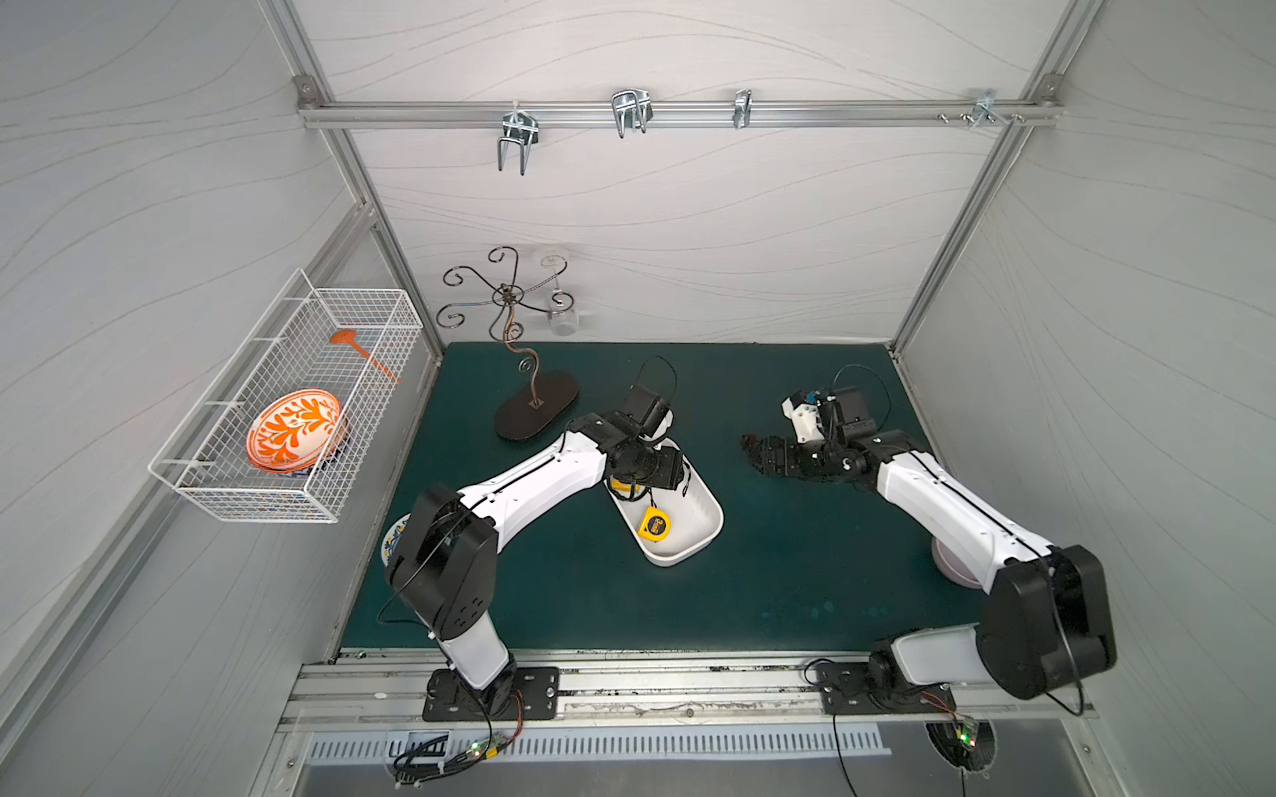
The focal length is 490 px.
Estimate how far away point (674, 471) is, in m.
0.766
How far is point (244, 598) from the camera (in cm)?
66.4
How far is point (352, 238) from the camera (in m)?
0.866
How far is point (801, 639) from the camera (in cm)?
80.4
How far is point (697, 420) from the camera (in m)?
0.827
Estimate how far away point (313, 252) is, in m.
0.815
